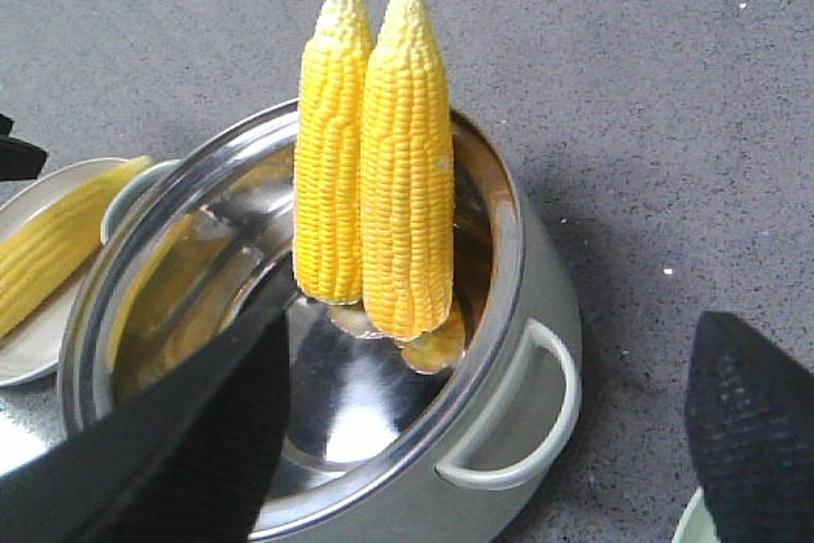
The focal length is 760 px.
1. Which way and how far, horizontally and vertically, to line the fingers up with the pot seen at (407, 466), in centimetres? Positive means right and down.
[-3.1, 13.7]
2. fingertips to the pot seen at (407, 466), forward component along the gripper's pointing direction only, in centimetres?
13.0
